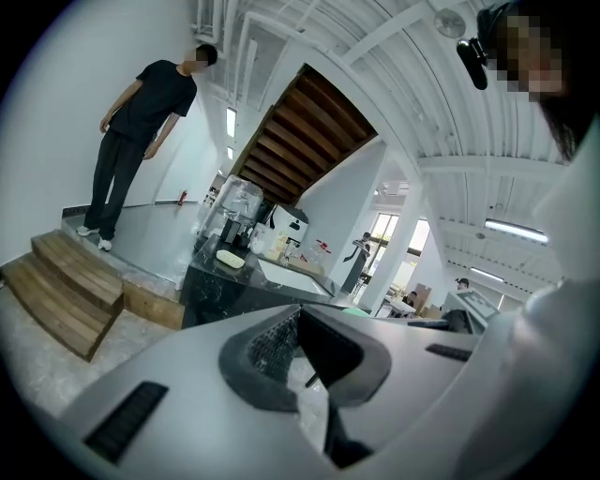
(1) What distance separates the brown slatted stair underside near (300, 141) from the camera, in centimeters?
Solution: Its depth is about 187.7 centimeters.
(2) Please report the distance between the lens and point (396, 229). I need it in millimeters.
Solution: That's 1882 millimeters.
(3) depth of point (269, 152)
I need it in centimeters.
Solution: About 211.5 centimeters from the camera.
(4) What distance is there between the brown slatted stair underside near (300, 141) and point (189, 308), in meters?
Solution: They're about 2.289 meters apart.
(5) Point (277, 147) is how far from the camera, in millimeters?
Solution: I'd estimate 1976 millimeters.
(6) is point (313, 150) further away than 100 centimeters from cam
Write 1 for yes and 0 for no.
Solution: 1
